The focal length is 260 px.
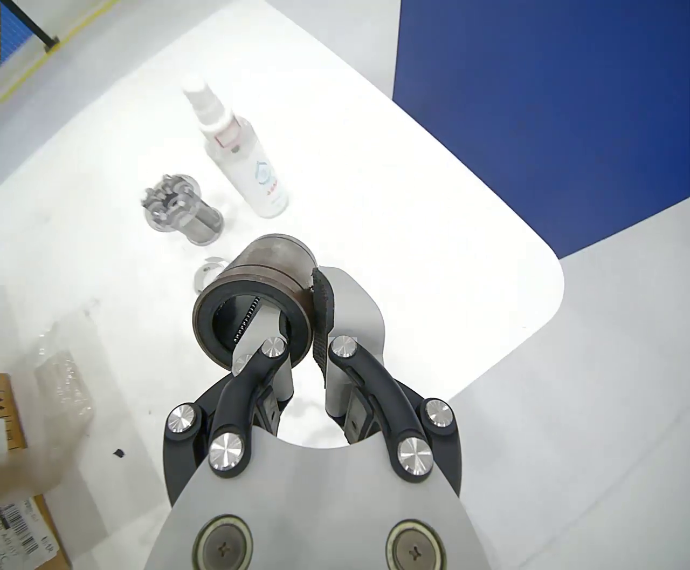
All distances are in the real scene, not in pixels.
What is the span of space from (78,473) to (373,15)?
5.997ft

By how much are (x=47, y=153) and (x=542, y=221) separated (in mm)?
939

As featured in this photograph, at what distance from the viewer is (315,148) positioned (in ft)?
0.943

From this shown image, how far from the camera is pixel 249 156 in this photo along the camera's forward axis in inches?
7.51

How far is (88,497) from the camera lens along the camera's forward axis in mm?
232

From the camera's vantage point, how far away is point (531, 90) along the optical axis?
1.276 feet

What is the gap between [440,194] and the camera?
0.822ft

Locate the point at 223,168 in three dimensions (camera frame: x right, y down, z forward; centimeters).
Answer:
(-8.2, -8.2, 19.6)

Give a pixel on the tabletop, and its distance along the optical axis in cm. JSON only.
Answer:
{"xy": [377, 215], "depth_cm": 25.5}

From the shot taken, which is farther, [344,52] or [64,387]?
[344,52]

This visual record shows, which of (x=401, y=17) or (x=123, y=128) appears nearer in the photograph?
(x=123, y=128)

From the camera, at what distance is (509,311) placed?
21.4 cm

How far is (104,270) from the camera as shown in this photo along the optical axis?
29.2cm

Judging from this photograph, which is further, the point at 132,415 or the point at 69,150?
the point at 69,150

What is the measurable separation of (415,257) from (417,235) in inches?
0.90

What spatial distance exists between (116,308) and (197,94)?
0.245 m

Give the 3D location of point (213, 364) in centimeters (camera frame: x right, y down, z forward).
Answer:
(-11.0, 8.2, 24.5)

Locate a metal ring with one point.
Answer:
(269,263)

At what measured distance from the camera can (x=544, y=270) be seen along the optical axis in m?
0.217
